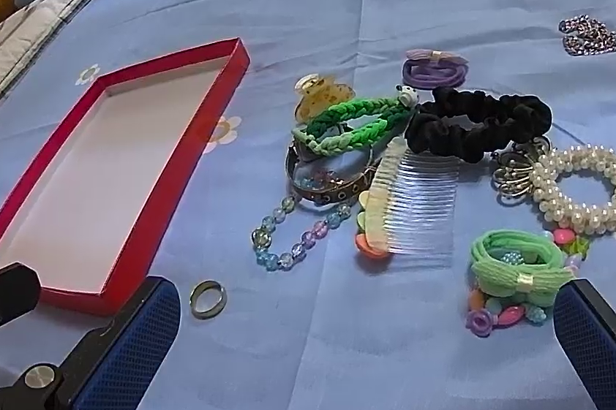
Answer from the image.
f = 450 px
Going by the picture, should the black scrunchie be shifted left or right to make it less off-centre?
Left.

To get the black scrunchie out of the picture by the longest sideways route, do I slide it right or left?
Left.

